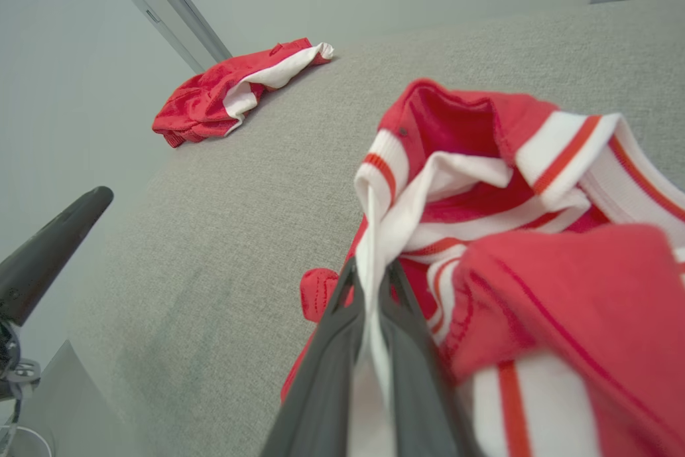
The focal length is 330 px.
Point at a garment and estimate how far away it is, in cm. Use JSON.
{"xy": [210, 120], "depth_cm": 39.2}
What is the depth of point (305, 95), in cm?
37.0
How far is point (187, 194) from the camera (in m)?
0.37
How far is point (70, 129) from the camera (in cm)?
78.6
